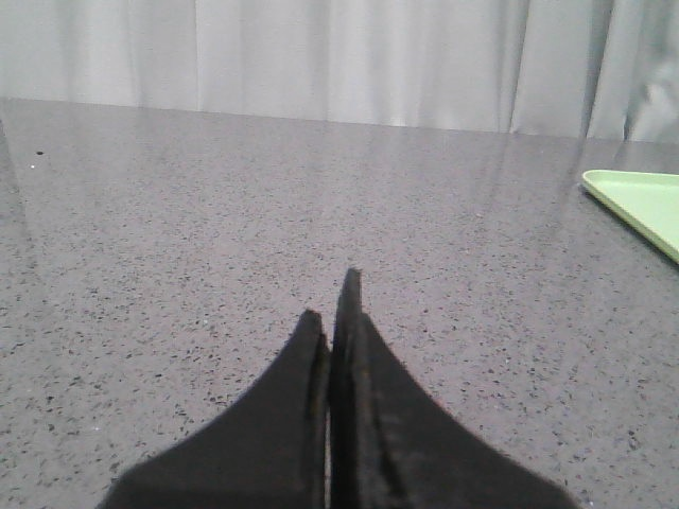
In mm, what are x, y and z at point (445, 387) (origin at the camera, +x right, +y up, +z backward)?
(47, -71, -236)

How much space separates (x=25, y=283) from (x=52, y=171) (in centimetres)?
21.2

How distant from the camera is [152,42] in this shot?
70.1 centimetres

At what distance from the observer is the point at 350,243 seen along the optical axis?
369 mm

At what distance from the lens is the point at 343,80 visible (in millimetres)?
713

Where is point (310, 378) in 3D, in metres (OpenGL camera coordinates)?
(-0.005, -0.025, -0.089)

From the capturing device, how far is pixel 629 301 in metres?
0.318

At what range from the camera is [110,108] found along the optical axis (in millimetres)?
717

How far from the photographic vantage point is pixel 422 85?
0.713 meters

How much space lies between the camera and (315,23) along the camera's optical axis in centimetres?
68.5

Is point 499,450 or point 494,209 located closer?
point 499,450

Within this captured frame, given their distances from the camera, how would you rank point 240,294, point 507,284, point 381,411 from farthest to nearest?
1. point 507,284
2. point 240,294
3. point 381,411

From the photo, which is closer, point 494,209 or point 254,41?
point 494,209

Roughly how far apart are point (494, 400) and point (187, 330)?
151mm

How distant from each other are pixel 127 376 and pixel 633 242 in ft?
1.199

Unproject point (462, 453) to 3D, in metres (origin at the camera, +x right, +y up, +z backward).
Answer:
(0.016, -0.028, -0.067)

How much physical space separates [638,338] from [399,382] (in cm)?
24.9

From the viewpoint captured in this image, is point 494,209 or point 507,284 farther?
point 494,209

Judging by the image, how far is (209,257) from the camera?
33.8 cm

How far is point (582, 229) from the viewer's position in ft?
1.378

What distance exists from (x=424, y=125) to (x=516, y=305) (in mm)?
472

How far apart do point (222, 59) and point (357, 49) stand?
0.599 ft

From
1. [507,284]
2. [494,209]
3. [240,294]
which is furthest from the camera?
[494,209]
